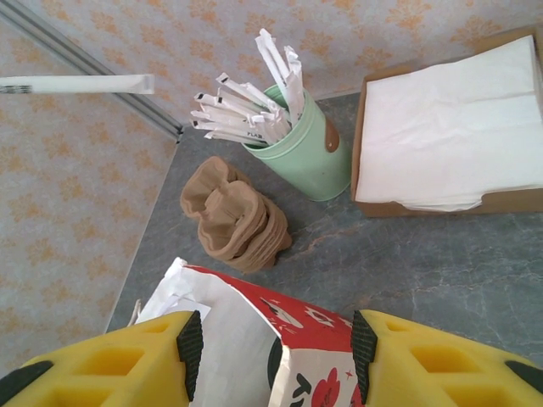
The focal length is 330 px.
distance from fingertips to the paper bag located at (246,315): 223 millimetres
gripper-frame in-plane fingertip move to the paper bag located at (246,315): 27 millimetres to the left, then 155 millimetres down
